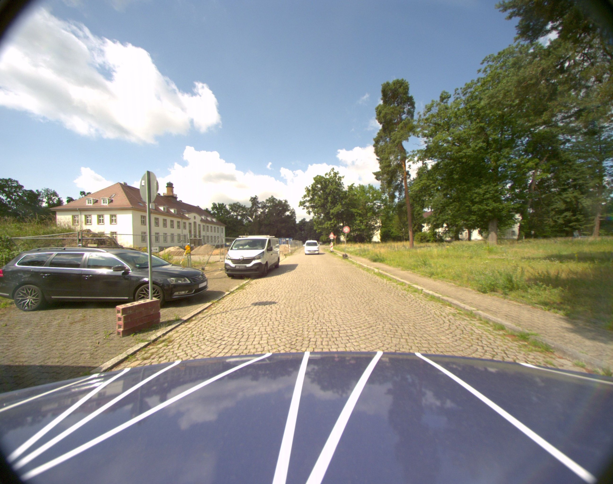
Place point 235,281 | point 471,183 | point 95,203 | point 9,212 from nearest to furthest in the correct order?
point 235,281 → point 471,183 → point 95,203 → point 9,212

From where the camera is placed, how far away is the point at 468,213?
3802 cm

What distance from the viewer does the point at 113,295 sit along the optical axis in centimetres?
508

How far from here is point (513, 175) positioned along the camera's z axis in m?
29.6

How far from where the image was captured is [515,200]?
102 feet

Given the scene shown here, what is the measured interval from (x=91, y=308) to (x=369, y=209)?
187 ft

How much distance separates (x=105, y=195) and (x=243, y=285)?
59.6 metres

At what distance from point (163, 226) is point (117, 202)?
34.4 feet

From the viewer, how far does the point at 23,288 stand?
197 inches

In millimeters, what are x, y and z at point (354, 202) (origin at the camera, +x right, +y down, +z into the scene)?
(10449, -9347, 48142)

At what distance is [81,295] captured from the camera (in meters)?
5.05

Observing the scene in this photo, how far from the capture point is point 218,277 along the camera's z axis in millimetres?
10889

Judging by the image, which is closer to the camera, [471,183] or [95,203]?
[471,183]

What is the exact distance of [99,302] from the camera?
5.11m

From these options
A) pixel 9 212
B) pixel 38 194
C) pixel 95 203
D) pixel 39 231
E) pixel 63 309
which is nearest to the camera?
pixel 63 309

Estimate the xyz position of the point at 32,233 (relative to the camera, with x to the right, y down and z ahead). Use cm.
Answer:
(-1351, -52, 1055)

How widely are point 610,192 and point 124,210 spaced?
360ft

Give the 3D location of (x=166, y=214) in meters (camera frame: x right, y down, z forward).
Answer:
(-36.85, -7.70, 56.25)

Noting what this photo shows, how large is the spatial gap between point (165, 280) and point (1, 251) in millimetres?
7729

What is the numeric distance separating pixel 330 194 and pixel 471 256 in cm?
3930

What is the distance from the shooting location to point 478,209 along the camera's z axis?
31156mm

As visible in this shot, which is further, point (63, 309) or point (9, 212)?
point (9, 212)

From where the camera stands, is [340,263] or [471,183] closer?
[340,263]
